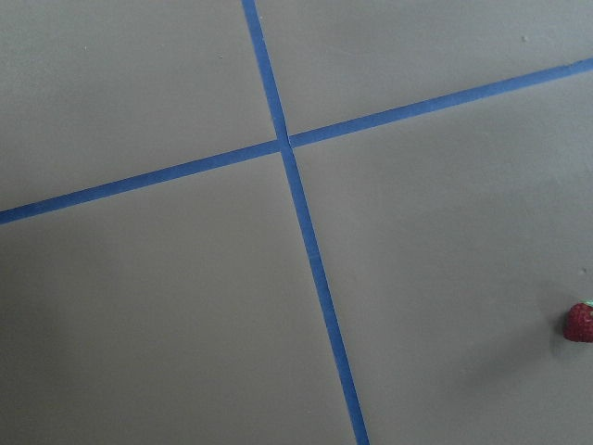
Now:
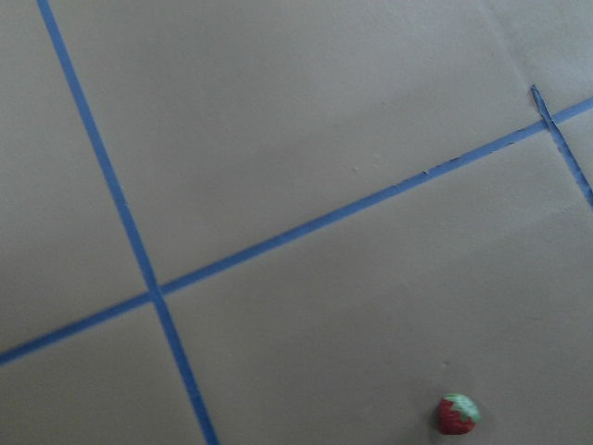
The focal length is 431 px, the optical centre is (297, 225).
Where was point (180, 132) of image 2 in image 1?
out of view
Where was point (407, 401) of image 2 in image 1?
[534, 301]
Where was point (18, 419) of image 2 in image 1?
[132, 249]
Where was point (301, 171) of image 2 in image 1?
[463, 32]
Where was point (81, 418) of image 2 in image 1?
[194, 258]
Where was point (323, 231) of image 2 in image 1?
[477, 104]
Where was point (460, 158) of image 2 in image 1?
out of view
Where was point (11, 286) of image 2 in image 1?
[133, 110]
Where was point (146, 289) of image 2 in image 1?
[276, 137]
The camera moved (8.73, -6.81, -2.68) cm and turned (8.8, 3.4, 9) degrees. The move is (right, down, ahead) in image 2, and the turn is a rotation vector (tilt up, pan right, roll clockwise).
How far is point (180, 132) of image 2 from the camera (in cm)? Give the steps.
Match in image 1: out of view, so can't triangulate
Depth by eye ≈ 40.1 cm
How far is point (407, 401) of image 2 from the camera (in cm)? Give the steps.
Match in image 1: (534, 301)
Lens distortion: small
With the camera's turn undone = (534, 301) rotated by (-8.8, -3.4, -9) degrees = (523, 331)
Parallax in x = 523 - 407 = 116 px
Pixels from centre = 523 - 297 = 226 px
Depth = (focal length · move right - pixels from centre · move ahead) / parallax = (431 · 8.73 - 226 · (-2.68)) / 116 = (3762.63 - (-605.68)) / 116 = 4368.31 / 116 = 37.7 cm
